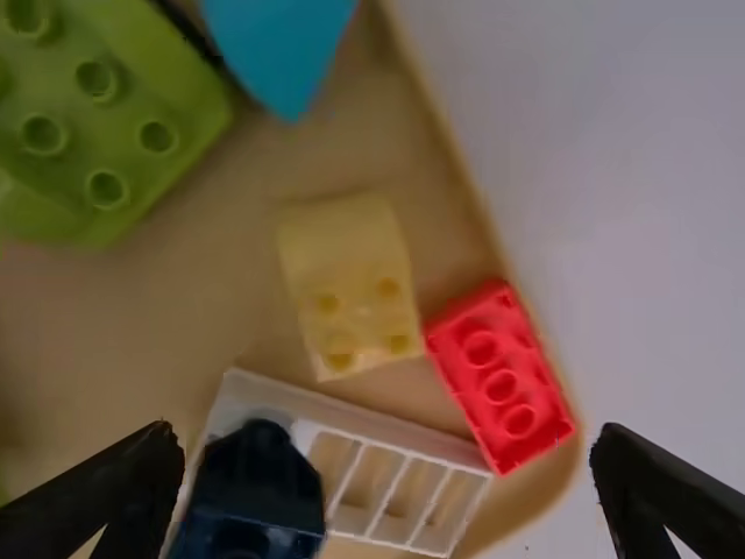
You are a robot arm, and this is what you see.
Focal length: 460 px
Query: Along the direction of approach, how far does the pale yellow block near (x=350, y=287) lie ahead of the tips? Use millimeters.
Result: 48 mm
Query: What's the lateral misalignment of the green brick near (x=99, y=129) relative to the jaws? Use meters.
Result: 0.065 m to the left
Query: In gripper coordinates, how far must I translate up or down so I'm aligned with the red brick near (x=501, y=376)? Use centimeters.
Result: 2.6 cm down
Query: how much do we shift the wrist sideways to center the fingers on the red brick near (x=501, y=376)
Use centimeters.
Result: 4.1 cm to the right
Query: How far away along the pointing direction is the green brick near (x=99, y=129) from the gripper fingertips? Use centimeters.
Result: 3.7 cm
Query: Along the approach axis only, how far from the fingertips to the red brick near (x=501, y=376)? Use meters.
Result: 0.058 m
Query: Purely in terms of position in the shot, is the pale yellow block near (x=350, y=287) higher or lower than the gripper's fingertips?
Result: higher
